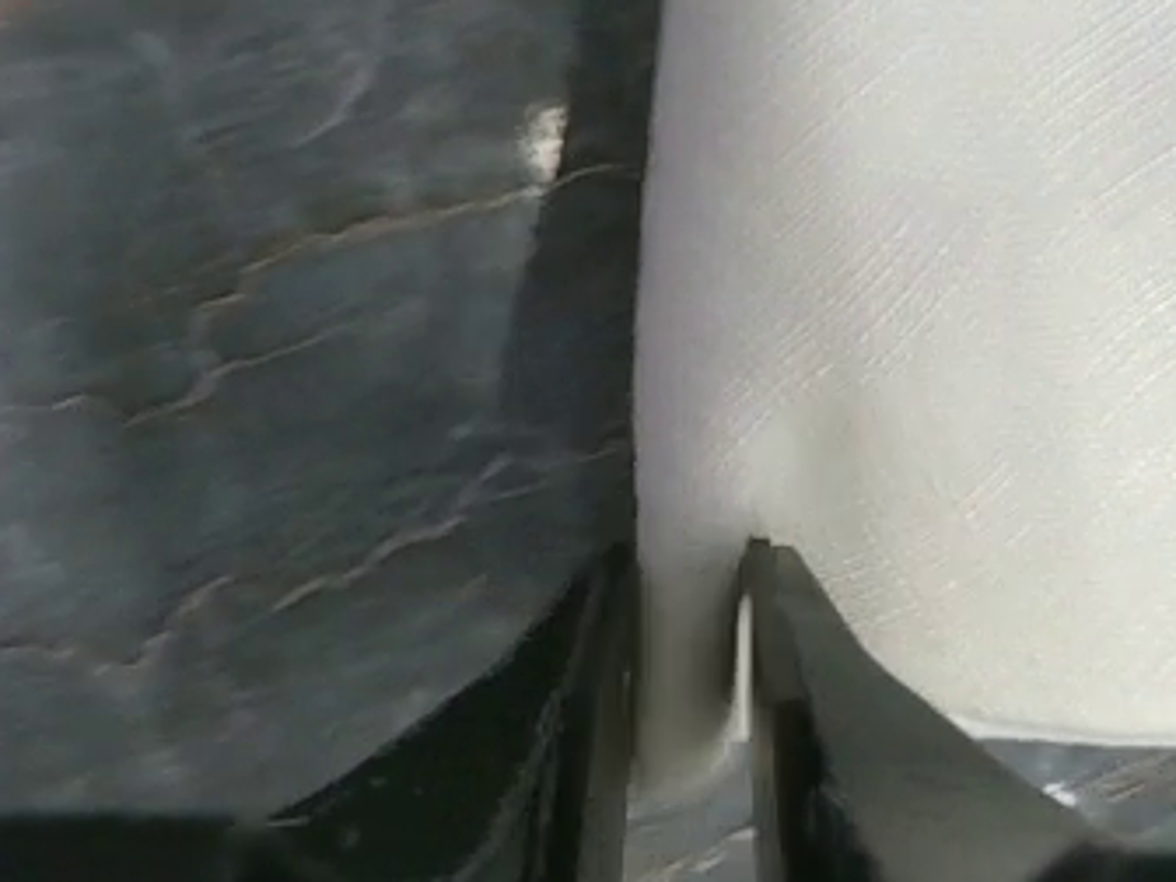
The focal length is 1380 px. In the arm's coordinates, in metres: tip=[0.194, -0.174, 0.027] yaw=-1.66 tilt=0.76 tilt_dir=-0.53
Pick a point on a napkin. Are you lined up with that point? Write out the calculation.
Napkin: pixel (1069, 197)
Where the gripper would land if lowered vertically: (642, 545)
Offset right in the picture ≈ 0.055 m
Offset up in the picture ≈ 0.039 m
Picture right, in the arm's axes = (cos(yaw), sin(yaw)) = (cos(-1.66), sin(-1.66)) = (-0.089, -0.996)
Picture up, in the arm's axes = (-sin(yaw), cos(yaw)) = (0.996, -0.089)
Move = offset right × picture right + offset up × picture up = 0.055 × (-0.089, -0.996) + 0.039 × (0.996, -0.089) = (0.034, -0.058) m
Goal = tip + move = (0.194, -0.174) + (0.034, -0.058) = (0.228, -0.232) m
Length of the move = √(0.034² + (-0.058)²) = 0.067 m
Lined up (within 0.02 m)? 0.067 ≥ 0.02, so no
